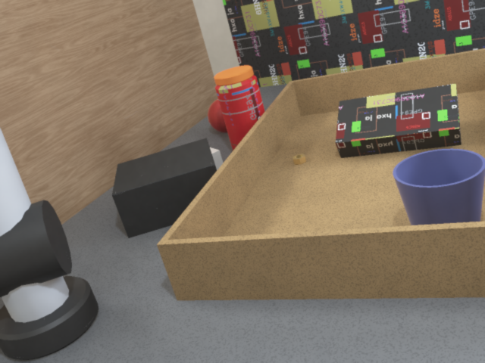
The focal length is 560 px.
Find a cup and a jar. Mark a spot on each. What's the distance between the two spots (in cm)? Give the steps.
Cup: pixel (445, 197), depth ≈ 54.2 cm
Jar: pixel (239, 101), depth ≈ 95.3 cm
Difference across the image ≈ 25.2 cm
Depth difference = 95.3 - 54.2 = 41.1 cm
Total distance = √(difference across the image² + depth difference²) = √(25.2² + 41.1²) = 48.2 cm
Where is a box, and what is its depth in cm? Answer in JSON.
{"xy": [161, 186], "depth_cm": 79.9}
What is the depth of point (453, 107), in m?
0.814
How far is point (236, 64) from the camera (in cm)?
488.4
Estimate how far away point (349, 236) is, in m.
0.529
